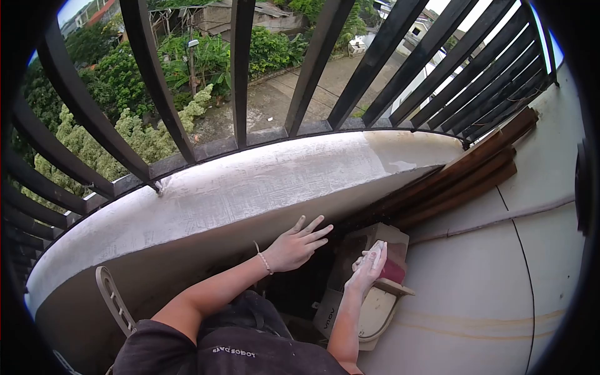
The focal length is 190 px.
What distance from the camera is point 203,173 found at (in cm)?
42.3

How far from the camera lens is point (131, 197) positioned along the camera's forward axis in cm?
36.3

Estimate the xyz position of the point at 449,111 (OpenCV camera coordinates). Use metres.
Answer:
(0.546, -0.272, 0.490)

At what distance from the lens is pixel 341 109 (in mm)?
400

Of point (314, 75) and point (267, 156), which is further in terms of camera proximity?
point (267, 156)

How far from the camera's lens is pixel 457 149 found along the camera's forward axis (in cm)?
74.8

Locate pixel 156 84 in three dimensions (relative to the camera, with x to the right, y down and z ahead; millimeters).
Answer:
(-166, -121, 157)

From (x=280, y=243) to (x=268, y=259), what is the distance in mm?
47

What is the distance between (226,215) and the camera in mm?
396

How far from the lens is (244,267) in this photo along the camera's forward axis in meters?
0.377

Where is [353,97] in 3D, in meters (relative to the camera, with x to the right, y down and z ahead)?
(0.114, -0.184, 0.351)

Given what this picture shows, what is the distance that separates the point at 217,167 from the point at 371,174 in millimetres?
414

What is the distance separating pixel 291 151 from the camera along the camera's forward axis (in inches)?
19.56

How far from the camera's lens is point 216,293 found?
317mm

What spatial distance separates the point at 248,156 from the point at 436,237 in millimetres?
1049

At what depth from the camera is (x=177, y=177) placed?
40.5 centimetres

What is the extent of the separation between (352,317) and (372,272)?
0.130 m

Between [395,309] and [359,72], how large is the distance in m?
1.045

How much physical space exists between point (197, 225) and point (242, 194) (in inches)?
4.94
